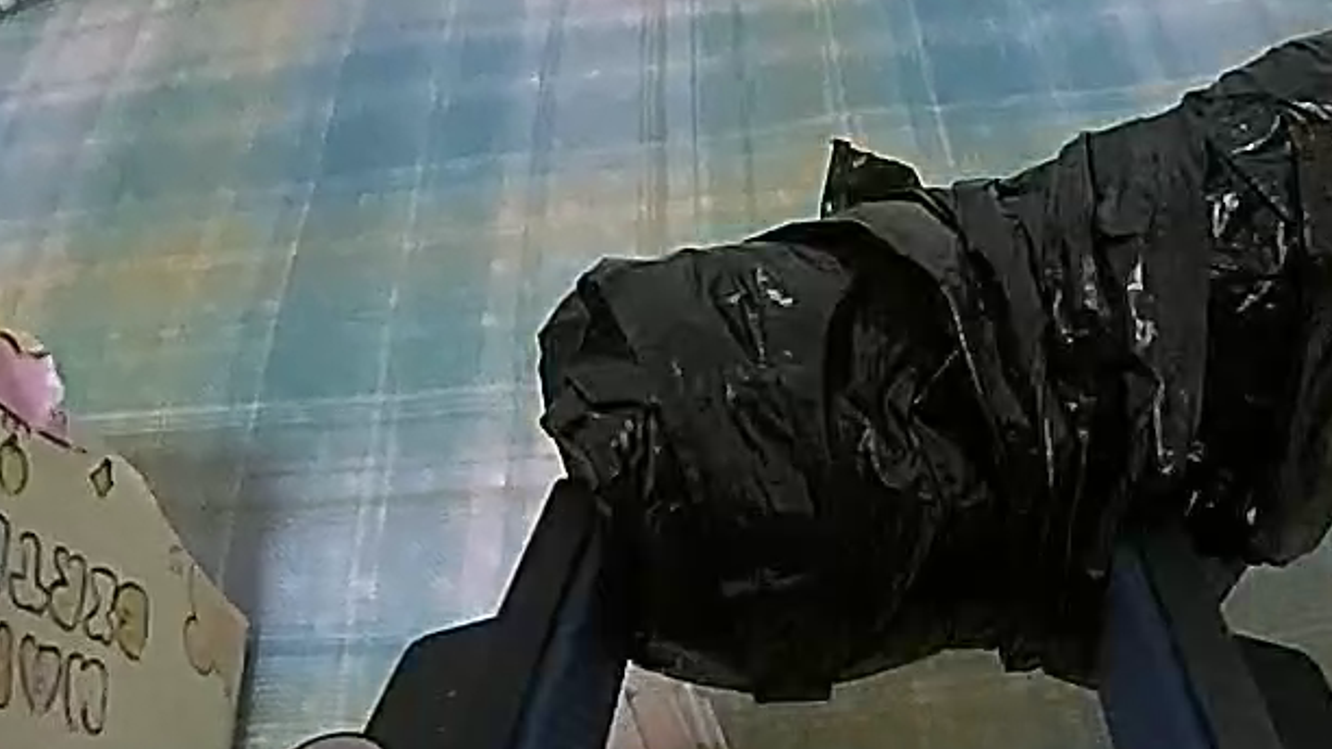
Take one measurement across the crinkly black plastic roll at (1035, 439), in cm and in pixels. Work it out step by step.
True size ≈ 4.3 cm
Edge pixels: (976, 178), (1088, 668)
Size in pixels = √((1088 − 976)² + (668 − 178)²) = 503 px
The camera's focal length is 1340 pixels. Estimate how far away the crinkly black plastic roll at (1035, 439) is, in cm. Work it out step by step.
Distance = focal length × true size / size in pixels = 1340 × 4.3 / 503 = 11.5 cm
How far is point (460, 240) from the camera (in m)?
0.311
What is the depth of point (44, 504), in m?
0.167
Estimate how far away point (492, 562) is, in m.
0.246
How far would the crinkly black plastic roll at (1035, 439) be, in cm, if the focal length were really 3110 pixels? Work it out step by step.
Distance = focal length × true size / size in pixels = 3110 × 4.3 / 503 = 26.6 cm
